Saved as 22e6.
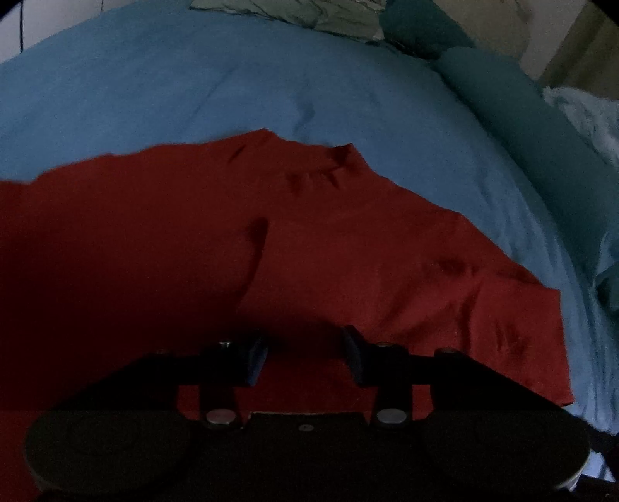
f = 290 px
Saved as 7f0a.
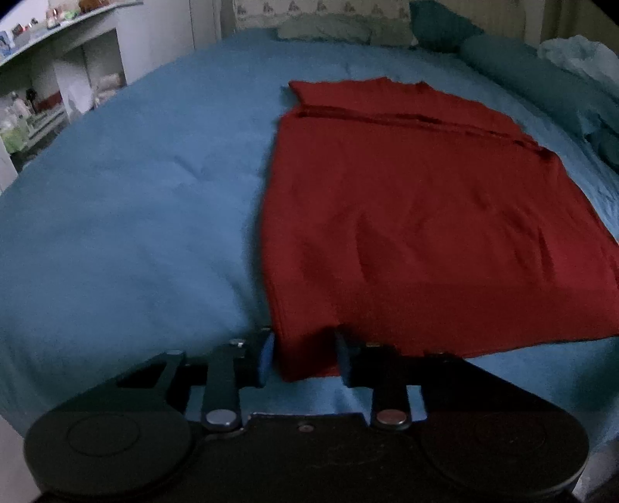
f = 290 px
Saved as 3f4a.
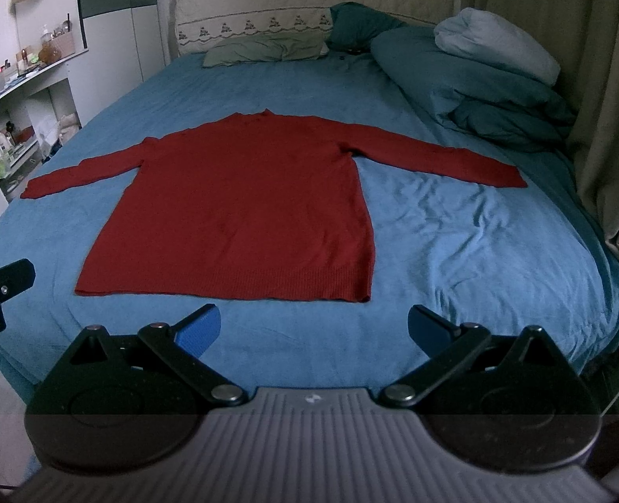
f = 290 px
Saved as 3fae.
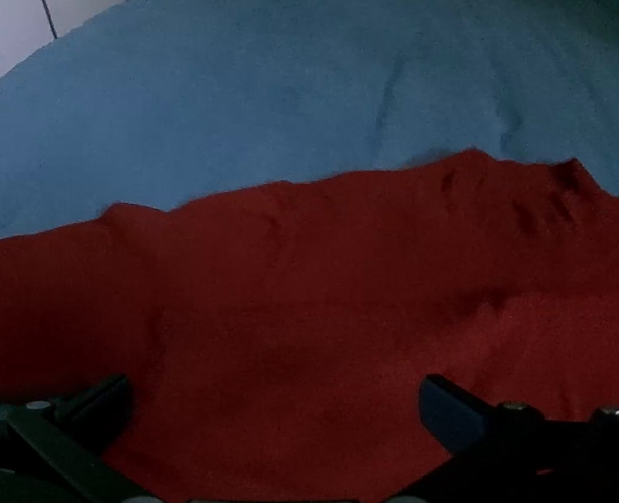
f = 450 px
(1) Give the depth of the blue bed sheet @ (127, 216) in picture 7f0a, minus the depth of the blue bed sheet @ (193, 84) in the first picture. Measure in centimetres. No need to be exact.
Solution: -6
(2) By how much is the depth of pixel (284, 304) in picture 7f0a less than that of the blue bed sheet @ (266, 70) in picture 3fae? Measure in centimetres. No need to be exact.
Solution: 32
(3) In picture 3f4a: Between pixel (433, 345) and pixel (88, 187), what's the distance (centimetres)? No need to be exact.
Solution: 79
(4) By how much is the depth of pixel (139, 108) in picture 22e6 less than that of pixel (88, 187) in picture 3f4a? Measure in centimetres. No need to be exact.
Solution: 35
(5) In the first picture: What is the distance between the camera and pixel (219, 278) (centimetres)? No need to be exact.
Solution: 15
